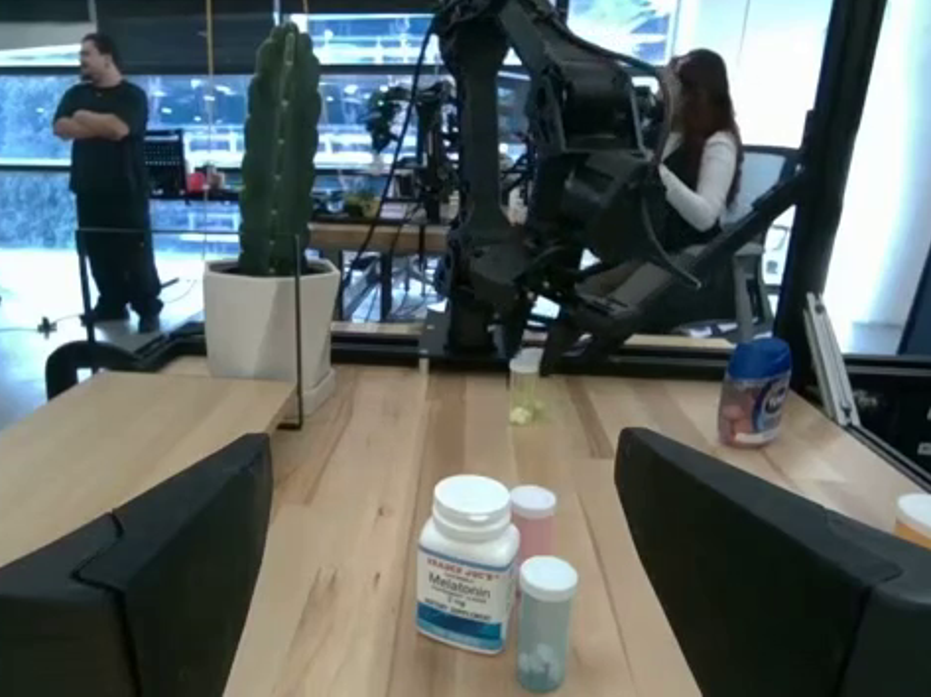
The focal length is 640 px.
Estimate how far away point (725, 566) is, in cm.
7.7
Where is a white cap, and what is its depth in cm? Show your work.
Location: (548, 575)
Opposite edges: (520, 578), (577, 578)
Size in the image = 577 - 520 = 57 px
Real size: about 2.6 cm
Distance = focal length * real size / size in the image = 640 * 2.6 / 57 = 29.2 cm
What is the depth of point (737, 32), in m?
3.720
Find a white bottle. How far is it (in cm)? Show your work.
Location: (469, 538)
Opposite edges: (456, 645), (476, 477)
Size in the image = sqrt((476 - 456)^2 + (645 - 477)^2) = 169 px
Real size: about 8.9 cm
Distance = focal length * real size / size in the image = 640 * 8.9 / 169 = 33.7 cm
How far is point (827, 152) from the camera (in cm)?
66.0
